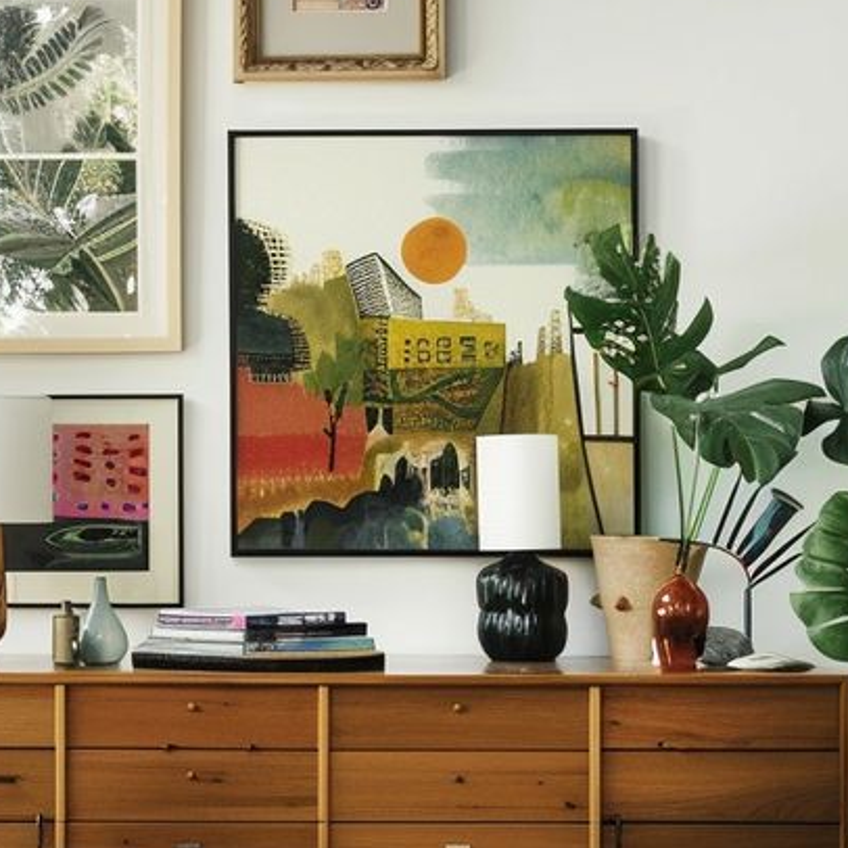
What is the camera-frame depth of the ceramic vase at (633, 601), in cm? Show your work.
Edge pixels: (648, 536), (648, 671)
Actual size across the line of sight ≈ 26.6 cm
Size in the image = 671 - 536 = 135 px
Focal length ≈ 2080 px
Depth = focal length · actual size / size in the image = 2080 · 26.6 / 135 = 409.8 cm
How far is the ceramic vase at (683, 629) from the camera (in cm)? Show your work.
Edge pixels: (679, 570), (679, 674)
Actual size across the line of sight ≈ 19.6 cm
Size in the image = 674 - 570 = 104 px
Depth = focal length · actual size / size in the image = 2080 · 19.6 / 104 = 392.0 cm
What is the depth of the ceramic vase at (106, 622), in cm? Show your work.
Edge pixels: (104, 577), (104, 669)
Actual size across the line of sight ≈ 17.7 cm
Size in the image = 669 - 577 = 92 px
Depth = focal length · actual size / size in the image = 2080 · 17.7 / 92 = 400.2 cm
